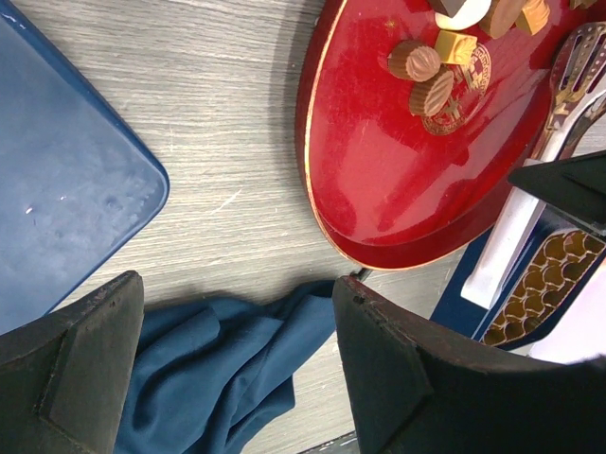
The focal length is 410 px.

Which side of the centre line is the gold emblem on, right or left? right
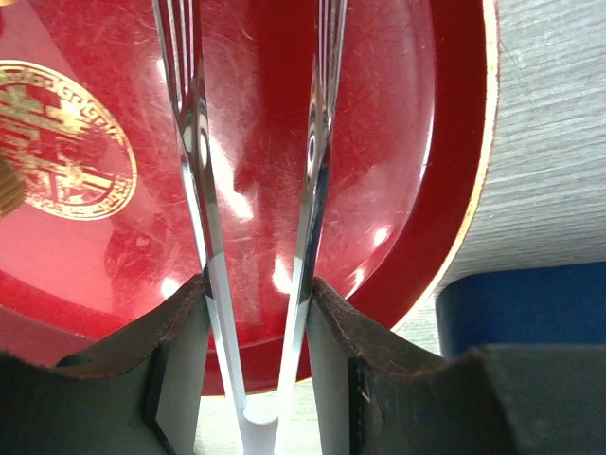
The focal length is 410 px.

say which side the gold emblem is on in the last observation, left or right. left
